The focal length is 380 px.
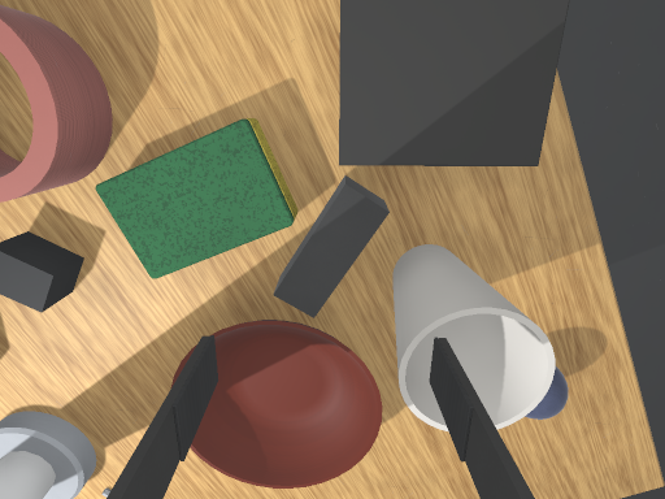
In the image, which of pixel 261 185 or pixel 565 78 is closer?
pixel 261 185

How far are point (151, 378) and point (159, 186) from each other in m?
0.169

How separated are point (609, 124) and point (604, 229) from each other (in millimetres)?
248

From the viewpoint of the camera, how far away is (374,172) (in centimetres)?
24.0

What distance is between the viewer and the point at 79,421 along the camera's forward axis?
0.319 metres

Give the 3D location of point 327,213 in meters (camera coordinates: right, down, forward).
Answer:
(-0.003, -0.021, 0.219)

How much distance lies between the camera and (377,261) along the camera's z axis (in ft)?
0.857

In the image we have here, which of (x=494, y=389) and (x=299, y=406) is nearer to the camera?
(x=494, y=389)

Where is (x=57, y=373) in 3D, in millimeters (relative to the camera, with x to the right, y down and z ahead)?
(-220, 99, 302)

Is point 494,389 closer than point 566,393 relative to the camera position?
Yes

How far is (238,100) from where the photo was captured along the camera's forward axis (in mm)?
227

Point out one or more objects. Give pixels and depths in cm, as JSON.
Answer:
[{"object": "bowl", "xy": [286, 406], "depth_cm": 30.2}, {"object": "block", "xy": [331, 247], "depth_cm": 22.6}, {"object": "sponge", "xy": [200, 199], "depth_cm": 22.0}, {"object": "box", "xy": [447, 81], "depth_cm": 17.1}, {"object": "cup", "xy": [477, 341], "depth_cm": 21.9}]

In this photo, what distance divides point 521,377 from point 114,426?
0.322 meters

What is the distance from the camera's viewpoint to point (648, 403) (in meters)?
1.097

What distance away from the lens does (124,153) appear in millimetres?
240

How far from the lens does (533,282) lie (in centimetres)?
26.3

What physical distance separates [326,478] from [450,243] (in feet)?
0.648

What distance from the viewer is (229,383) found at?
29.4 cm
